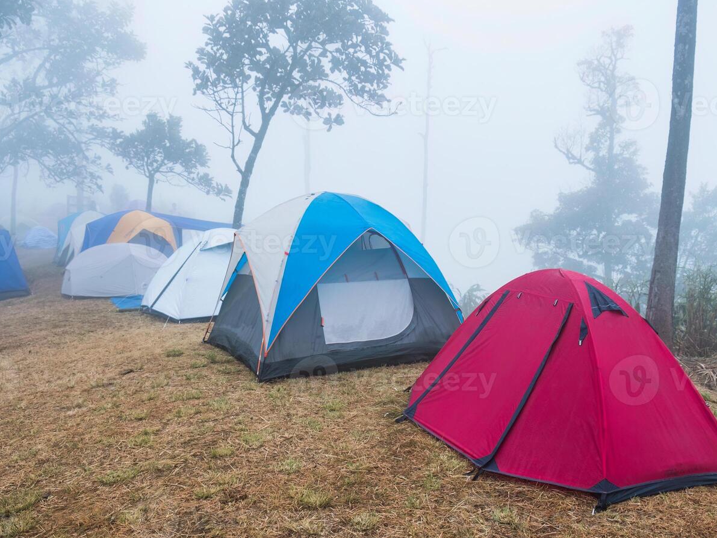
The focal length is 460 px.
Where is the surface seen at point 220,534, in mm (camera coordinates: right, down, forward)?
(-736, 1407, 2476)

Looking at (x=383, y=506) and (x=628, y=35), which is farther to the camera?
(x=628, y=35)

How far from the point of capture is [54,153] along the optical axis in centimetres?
2297

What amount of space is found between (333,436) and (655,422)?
2.20 meters

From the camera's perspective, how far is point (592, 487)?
2715 mm

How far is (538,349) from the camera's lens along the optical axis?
316 cm

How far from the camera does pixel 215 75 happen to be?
14167mm

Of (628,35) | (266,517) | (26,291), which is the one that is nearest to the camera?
(266,517)

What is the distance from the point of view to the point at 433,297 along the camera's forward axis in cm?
570

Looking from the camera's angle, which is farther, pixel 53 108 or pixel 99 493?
pixel 53 108

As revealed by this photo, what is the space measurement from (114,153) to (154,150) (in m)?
2.59

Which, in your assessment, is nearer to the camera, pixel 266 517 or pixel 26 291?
pixel 266 517

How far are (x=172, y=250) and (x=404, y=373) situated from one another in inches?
362

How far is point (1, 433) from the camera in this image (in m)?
3.77

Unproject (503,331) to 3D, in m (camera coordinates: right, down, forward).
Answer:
(1.08, 0.47, 3.47)

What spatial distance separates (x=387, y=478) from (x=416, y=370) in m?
2.30

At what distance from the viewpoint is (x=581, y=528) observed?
97.1 inches

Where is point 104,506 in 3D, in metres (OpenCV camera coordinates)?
(-1.49, 1.39, 2.72)

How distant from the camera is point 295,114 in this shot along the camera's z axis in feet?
50.5

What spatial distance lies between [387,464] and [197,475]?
50.0 inches

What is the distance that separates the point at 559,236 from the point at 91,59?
85.1 feet

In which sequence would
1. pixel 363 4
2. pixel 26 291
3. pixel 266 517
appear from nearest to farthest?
1. pixel 266 517
2. pixel 26 291
3. pixel 363 4

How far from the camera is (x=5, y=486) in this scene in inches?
117
